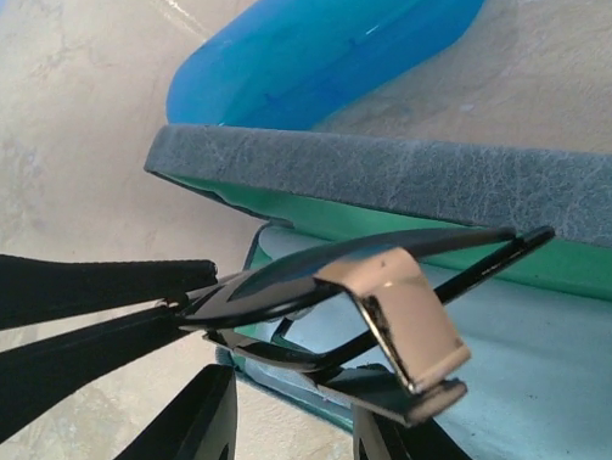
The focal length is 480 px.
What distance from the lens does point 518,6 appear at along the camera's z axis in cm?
18.8

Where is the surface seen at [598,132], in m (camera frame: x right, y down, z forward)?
(0.097, -0.033, 0.160)

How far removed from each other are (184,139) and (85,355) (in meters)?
0.076

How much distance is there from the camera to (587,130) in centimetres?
16.2

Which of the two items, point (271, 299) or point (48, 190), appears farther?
point (48, 190)

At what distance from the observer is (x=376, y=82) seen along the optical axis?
20.6 centimetres

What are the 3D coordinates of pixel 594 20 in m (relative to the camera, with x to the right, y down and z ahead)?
(0.103, -0.075, 0.171)

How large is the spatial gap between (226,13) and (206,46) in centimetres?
8.1

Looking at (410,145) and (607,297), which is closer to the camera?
(410,145)

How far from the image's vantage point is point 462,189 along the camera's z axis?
93 millimetres

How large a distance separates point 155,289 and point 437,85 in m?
0.149

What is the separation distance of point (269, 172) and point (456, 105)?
0.343 ft

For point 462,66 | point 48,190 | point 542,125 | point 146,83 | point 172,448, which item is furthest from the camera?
point 48,190

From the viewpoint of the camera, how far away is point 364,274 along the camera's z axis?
5.5cm

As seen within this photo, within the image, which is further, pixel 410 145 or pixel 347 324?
pixel 347 324

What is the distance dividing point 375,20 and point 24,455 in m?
0.310

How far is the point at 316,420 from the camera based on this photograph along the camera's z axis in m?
0.186

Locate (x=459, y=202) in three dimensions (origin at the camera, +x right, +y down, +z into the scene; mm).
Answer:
(29, -5, 93)

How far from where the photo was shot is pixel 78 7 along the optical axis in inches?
16.71

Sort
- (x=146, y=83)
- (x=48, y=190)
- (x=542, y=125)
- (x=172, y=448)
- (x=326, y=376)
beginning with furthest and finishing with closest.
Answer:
(x=48, y=190)
(x=146, y=83)
(x=542, y=125)
(x=326, y=376)
(x=172, y=448)

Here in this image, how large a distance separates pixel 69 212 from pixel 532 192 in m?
0.321

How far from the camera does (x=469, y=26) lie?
193 mm

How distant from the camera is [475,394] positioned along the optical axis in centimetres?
15.6
